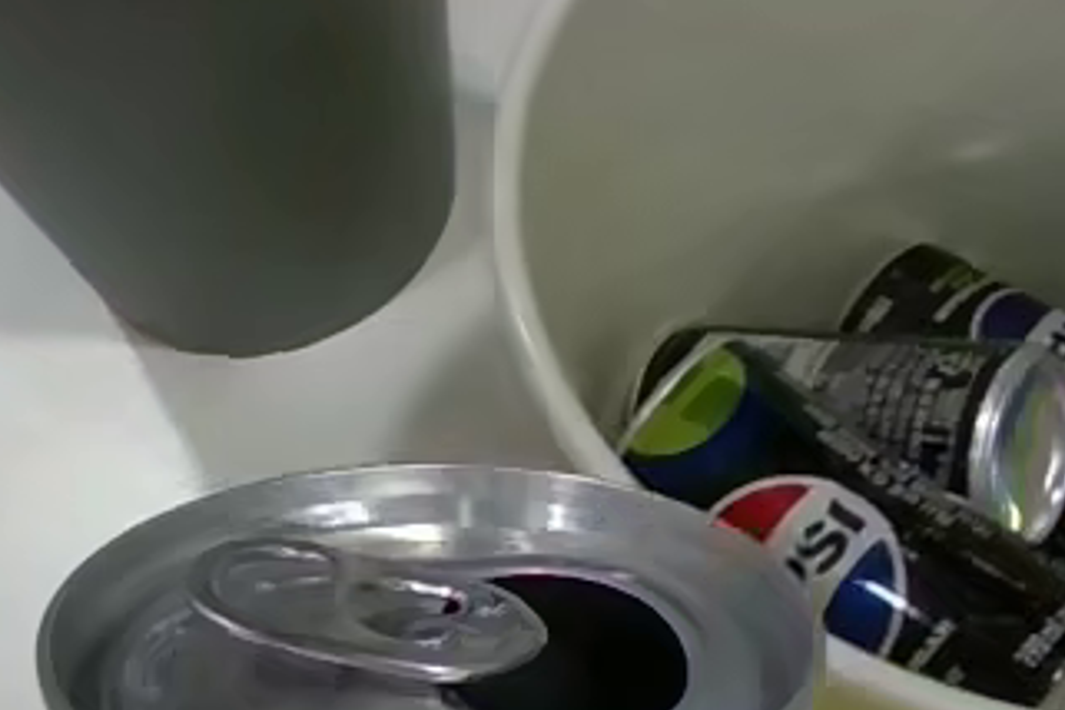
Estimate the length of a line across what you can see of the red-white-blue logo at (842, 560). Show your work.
True size ≈ 4.0 cm
Opposite edges: (760, 481), (901, 617)
Size in pixels = √((901 - 760)² + (617 - 481)²) = 196 px
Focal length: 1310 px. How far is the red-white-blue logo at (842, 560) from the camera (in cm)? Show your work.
Distance from the camera = focal length × true size / size in pixels = 1310 × 4.0 / 196 = 26.7 cm
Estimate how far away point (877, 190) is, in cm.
34.9
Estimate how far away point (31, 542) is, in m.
0.47
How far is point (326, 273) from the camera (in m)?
0.46
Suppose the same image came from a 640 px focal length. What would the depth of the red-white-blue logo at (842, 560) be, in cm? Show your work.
Distance from the camera = focal length × true size / size in pixels = 640 × 4.0 / 196 = 13.1 cm
